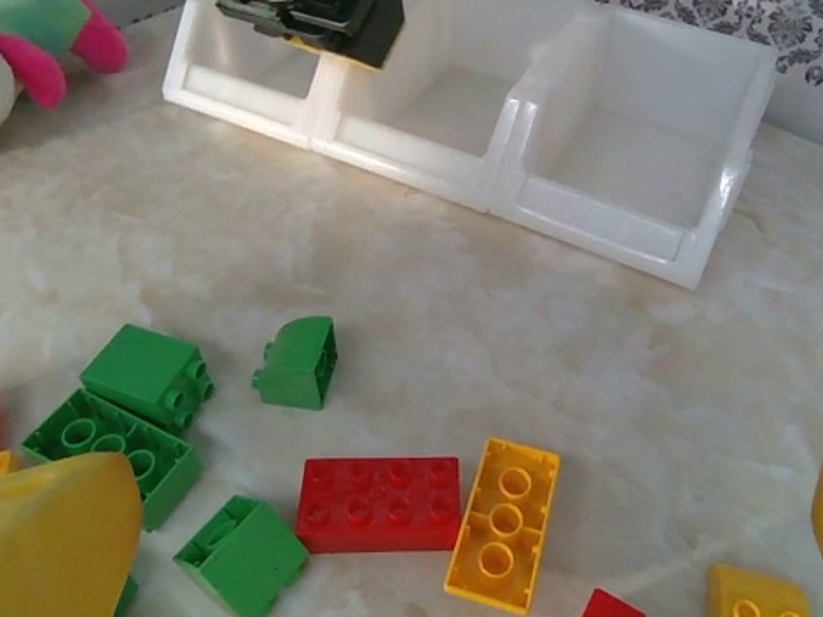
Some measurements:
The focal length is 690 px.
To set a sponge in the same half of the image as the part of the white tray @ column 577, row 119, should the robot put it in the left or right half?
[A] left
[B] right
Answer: [B]
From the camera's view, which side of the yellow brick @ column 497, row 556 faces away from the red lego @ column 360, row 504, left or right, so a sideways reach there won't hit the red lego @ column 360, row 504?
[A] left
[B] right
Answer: [B]
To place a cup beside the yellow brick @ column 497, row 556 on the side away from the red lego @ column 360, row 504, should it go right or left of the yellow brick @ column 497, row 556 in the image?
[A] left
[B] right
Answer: [B]
